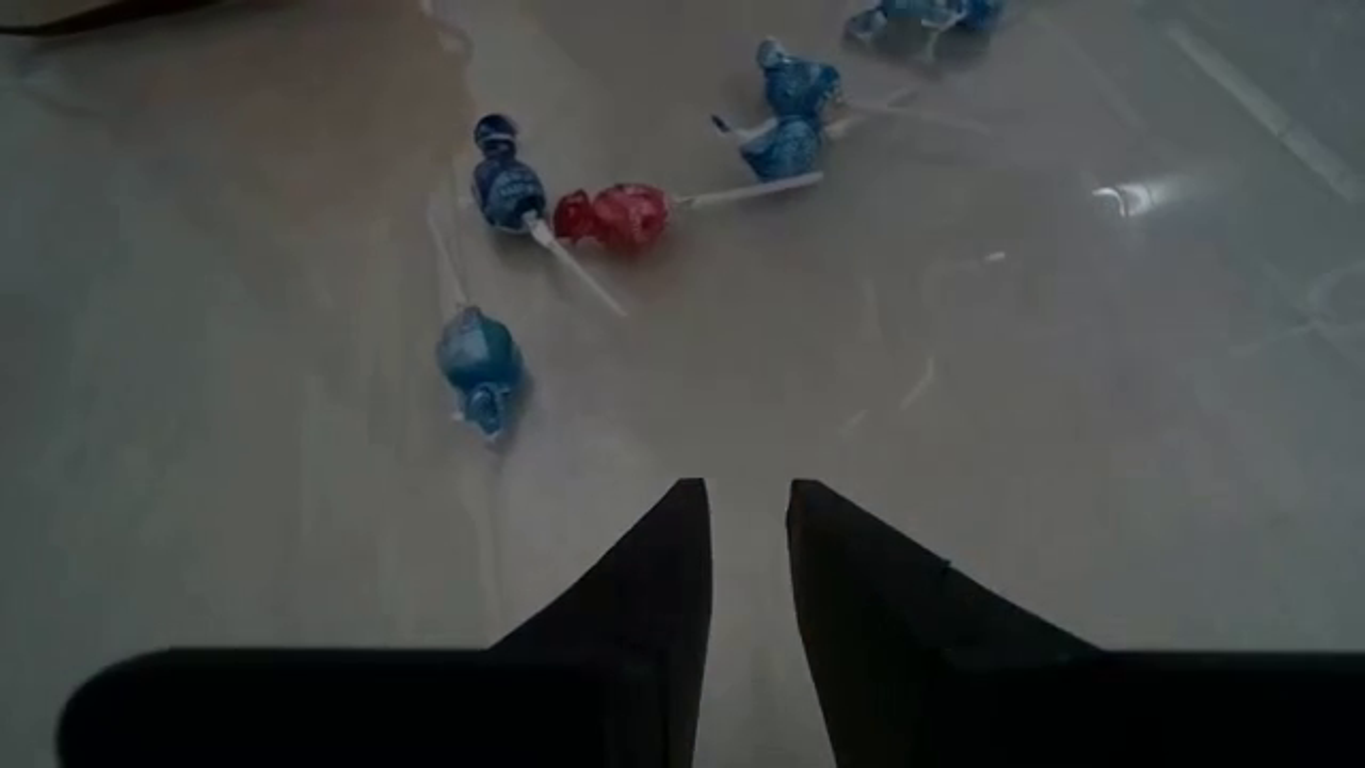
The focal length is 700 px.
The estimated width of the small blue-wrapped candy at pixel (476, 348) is 0.019 m.
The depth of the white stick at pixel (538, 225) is 0.204 m.
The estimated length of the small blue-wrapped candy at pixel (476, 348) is 0.032 m.
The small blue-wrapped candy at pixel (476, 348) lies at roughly 0.172 m from the camera.
